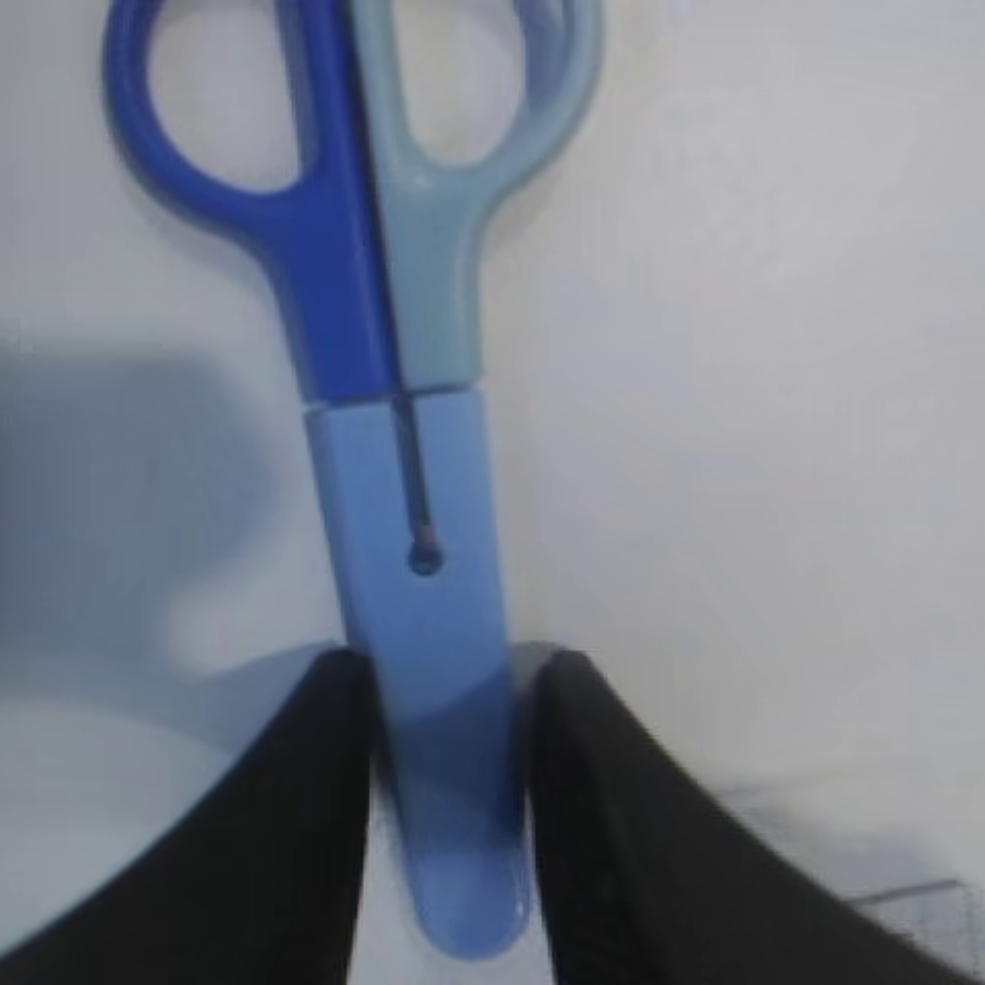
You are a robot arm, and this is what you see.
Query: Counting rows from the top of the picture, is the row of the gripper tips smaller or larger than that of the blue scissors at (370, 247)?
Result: Larger
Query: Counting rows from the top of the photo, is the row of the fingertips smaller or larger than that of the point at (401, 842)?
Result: Smaller
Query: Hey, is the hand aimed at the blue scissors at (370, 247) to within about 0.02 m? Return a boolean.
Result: False
